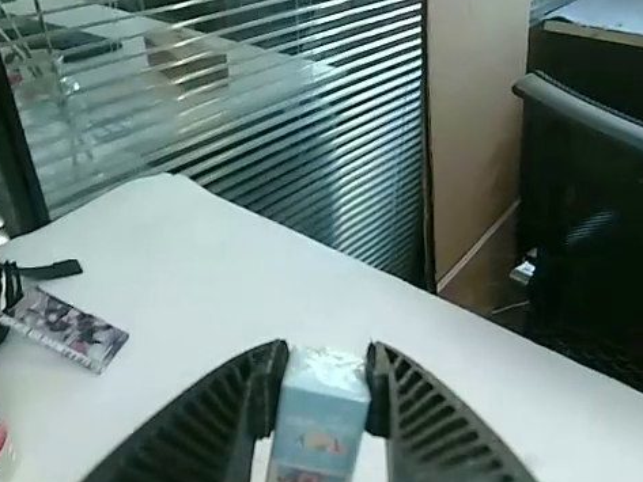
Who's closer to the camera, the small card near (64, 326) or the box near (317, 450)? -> the box
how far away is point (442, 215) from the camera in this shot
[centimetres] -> approximately 112.6cm
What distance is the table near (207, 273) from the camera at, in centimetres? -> approximately 60.5cm
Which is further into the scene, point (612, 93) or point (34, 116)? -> point (612, 93)
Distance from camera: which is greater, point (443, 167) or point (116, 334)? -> point (443, 167)
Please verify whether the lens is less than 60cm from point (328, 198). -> no
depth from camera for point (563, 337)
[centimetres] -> approximately 65.7cm
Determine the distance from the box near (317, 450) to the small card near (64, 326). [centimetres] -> approximately 44.1cm
